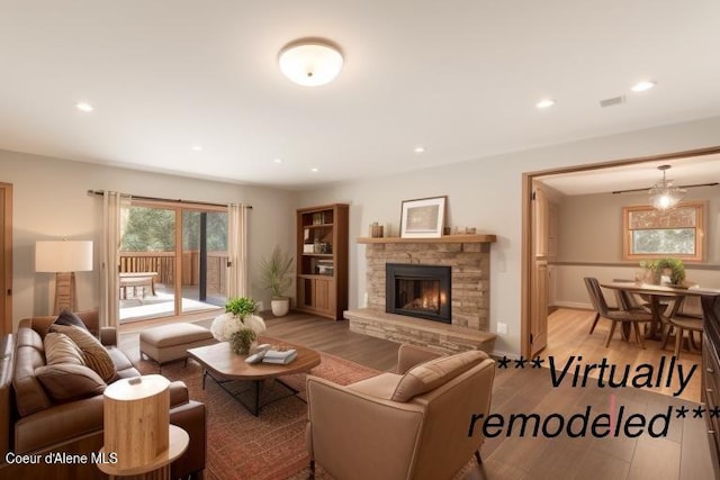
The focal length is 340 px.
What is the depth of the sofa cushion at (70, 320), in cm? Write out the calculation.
Edge pixels: (54, 322), (88, 329)
True span: about 28.8 cm
Span in the image = sqrt((88 - 54)^2 + (329 - 322)^2) = 35 px
Distance = focal length * true span / span in the image = 340 * 28.8 / 35 = 279.8 cm
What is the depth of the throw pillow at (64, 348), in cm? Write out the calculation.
Edge pixels: (44, 353), (82, 353)
True span: about 23.9 cm
Span in the image = 82 - 44 = 38 px
Distance = focal length * true span / span in the image = 340 * 23.9 / 38 = 213.8 cm
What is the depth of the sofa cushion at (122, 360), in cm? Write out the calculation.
Edge pixels: (113, 346), (124, 378)
True span: about 27.7 cm
Span in the image = sqrt((124 - 113)^2 + (378 - 346)^2) = 34 px
Distance = focal length * true span / span in the image = 340 * 27.7 / 34 = 277.0 cm
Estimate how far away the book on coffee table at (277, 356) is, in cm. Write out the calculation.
Edge pixels: (263, 357), (296, 356)
True span: about 27.6 cm
Span in the image = sqrt((296 - 263)^2 + (357 - 356)^2) = 33 px
Distance = focal length * true span / span in the image = 340 * 27.6 / 33 = 284.4 cm
